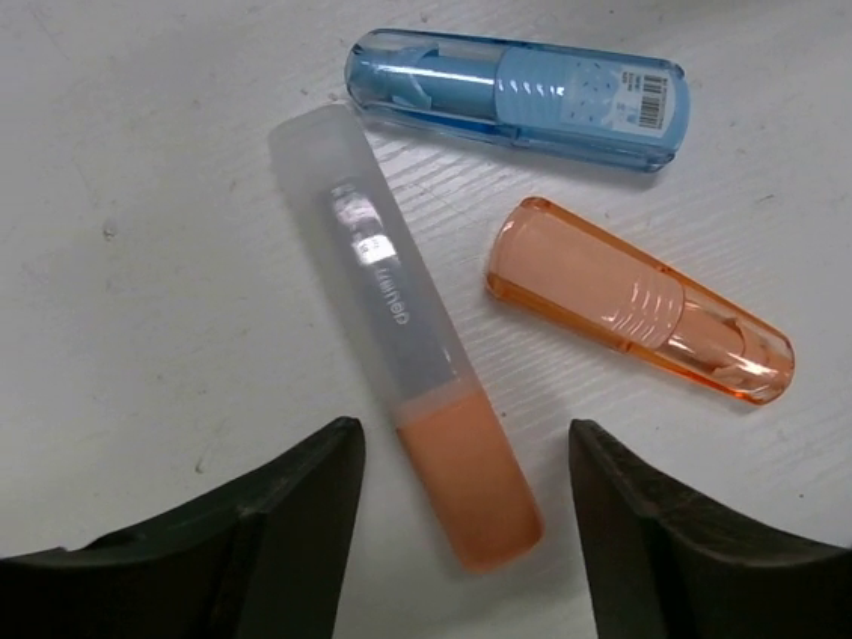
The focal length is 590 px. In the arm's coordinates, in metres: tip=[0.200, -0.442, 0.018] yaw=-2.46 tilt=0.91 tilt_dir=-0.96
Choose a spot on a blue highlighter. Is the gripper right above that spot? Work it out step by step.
Blue highlighter: pixel (521, 98)
Going straight down, the gripper lands at: (463, 429)
Gap right in the picture ≈ 0.013 m
Gap up in the picture ≈ 0.081 m
Picture right, in the arm's axes = (cos(yaw), sin(yaw)) = (cos(-2.46), sin(-2.46)) = (-0.777, -0.630)
Picture up, in the arm's axes = (-sin(yaw), cos(yaw)) = (0.630, -0.777)
Move = gap right × picture right + gap up × picture up = 0.013 × (-0.777, -0.630) + 0.081 × (0.630, -0.777) = (0.041, -0.071) m
New position = tip + move = (0.200, -0.442) + (0.041, -0.071) = (0.241, -0.513) m
Length of the move = √(0.041² + (-0.071)²) = 0.082 m
Lined up (within 0.02 m)? 0.082 ≥ 0.02, so no
